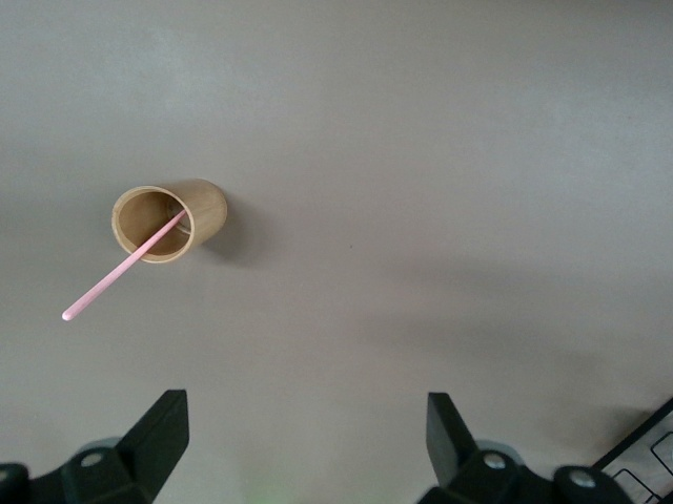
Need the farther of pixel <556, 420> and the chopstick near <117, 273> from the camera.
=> Pixel <556, 420>
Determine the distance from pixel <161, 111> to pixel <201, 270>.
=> ~21.0 cm
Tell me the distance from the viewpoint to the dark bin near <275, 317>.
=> No dark bin in this image
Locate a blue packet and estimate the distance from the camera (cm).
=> Can't see any blue packet
